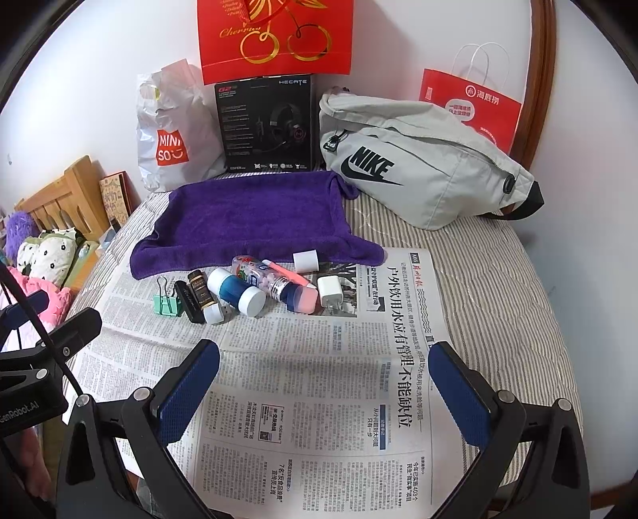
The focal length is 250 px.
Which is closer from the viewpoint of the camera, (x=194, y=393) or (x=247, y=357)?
(x=194, y=393)

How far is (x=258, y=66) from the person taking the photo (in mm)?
341

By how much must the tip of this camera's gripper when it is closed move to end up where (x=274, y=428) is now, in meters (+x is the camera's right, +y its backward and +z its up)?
(-0.050, -0.071, -0.116)

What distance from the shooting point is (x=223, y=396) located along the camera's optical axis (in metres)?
0.217

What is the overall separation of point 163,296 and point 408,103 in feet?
1.626

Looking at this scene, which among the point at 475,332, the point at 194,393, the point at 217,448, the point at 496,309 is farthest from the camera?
the point at 496,309

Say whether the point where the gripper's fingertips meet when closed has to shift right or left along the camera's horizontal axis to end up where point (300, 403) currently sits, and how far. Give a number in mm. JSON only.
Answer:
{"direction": "left", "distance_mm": 25}

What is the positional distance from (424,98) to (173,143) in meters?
0.541

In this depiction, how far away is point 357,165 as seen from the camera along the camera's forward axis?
0.430 metres

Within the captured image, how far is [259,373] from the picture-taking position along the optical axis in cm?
23.7

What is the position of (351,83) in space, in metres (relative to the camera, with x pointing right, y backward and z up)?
(0.062, -0.431, 0.425)

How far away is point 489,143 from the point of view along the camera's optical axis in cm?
27.8

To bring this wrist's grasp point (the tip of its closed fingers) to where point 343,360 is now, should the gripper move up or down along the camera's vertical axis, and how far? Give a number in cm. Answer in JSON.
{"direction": "down", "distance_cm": 5.6}

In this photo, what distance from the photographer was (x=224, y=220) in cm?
40.8

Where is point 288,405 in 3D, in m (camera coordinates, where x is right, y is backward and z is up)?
(-0.035, -0.217, -0.133)

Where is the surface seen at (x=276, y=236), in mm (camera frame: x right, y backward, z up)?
(-76, -381, 57)

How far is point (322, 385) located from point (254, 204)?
34.7cm

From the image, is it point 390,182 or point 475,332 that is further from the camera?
point 390,182

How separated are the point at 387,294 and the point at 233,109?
47.7 cm

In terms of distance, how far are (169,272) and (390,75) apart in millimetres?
602

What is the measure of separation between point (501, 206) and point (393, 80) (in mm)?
364

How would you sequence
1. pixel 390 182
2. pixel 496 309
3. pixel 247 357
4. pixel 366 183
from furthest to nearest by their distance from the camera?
pixel 366 183, pixel 390 182, pixel 496 309, pixel 247 357

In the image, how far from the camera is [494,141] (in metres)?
0.401

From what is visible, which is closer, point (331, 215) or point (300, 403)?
point (300, 403)

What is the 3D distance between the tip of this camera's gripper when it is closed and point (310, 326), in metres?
0.157

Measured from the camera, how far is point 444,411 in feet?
0.690

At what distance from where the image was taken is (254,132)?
459mm
